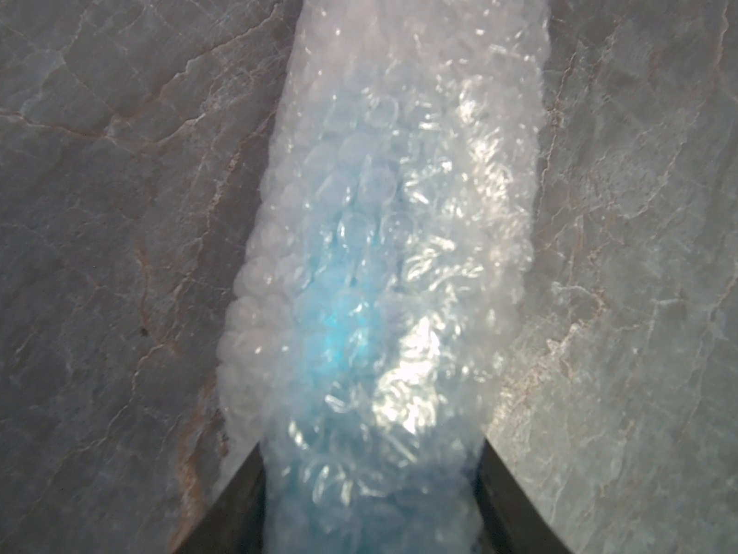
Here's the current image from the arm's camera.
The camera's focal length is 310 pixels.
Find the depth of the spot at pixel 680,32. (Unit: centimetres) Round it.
About 18 cm.
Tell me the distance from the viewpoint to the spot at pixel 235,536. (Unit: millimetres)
About 67 mm.
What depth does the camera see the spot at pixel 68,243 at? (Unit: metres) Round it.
About 0.12 m.
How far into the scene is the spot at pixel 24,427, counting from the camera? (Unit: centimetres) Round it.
About 11 cm.
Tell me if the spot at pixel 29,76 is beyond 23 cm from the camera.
No.
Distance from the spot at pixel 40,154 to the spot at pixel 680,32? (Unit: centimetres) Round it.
About 32 cm.
